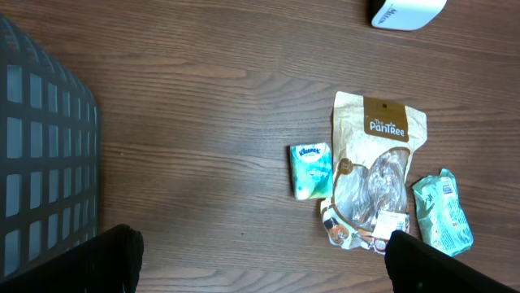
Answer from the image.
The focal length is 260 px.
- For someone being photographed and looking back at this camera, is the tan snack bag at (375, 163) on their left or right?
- left
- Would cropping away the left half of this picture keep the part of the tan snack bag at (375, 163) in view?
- yes
